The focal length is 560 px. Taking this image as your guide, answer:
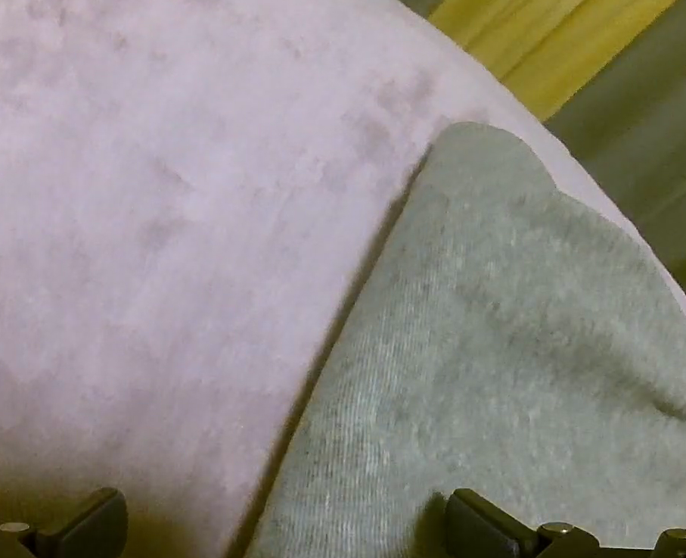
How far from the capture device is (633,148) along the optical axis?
1.24 m

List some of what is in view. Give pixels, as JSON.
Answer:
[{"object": "mauve plush bed cover", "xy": [18, 178]}, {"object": "sweatpants", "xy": [495, 375]}]

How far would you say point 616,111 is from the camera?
47.45 inches

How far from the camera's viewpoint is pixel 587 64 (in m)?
1.18

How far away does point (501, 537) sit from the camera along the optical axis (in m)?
0.11

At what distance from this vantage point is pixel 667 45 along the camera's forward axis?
1.06 meters

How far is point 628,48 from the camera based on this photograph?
1.12m

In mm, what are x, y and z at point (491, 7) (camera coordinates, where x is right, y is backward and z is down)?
(346, -1170, -626)

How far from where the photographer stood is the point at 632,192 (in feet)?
4.29

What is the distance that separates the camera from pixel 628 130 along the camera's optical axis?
1.22 metres

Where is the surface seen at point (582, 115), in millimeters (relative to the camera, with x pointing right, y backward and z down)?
(571, -1246, -402)

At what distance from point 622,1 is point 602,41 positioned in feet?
0.38
